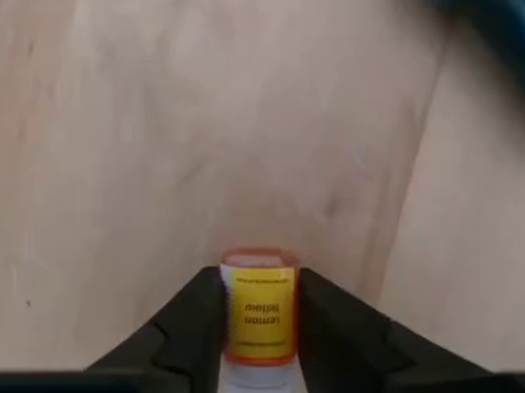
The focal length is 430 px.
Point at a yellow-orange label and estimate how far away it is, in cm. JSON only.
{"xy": [261, 285], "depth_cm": 9.2}
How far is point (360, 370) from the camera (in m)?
0.065
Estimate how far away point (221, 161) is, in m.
0.101
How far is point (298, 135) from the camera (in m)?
0.102
